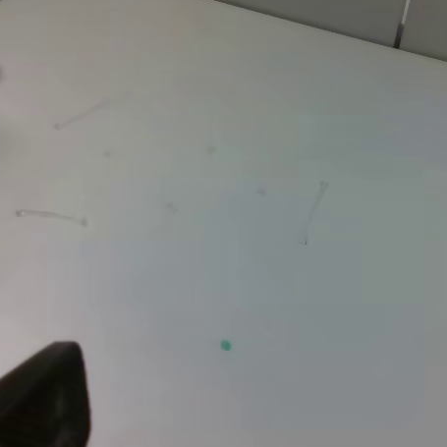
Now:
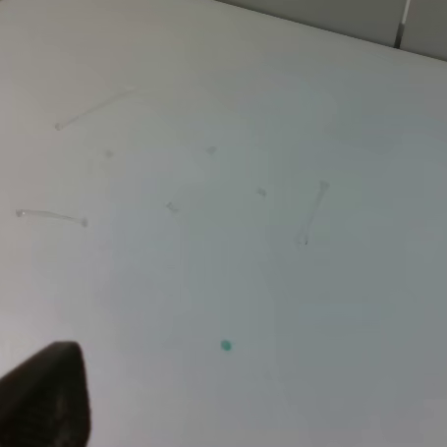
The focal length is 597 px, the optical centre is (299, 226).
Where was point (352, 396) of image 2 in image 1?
[351, 396]
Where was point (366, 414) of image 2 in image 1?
[366, 414]
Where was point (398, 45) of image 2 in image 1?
[397, 45]
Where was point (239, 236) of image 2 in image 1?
[238, 236]
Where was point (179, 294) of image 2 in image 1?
[177, 294]
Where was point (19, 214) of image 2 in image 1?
[18, 214]
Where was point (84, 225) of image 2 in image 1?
[83, 225]
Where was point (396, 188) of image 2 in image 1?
[396, 188]
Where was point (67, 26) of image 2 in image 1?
[66, 26]
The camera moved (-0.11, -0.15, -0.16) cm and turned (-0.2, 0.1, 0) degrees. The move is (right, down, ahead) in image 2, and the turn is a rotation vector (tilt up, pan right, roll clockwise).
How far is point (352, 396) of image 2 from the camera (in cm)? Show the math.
In image 1: (351, 396)
Lens distortion: small
Without the rotation = (351, 396) rotated by (0.2, -0.1, 0) degrees = (350, 394)
Shift in x = 350 - 352 = -2 px, too small to triangulate
Depth ≈ 38.9 cm
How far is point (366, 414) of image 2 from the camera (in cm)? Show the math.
In image 1: (366, 414)
Lens distortion: small
Without the rotation = (366, 414) rotated by (0.2, -0.1, 0) degrees = (365, 412)
Shift in y = 412 - 414 = -2 px, too small to triangulate
Depth ≈ 38.2 cm
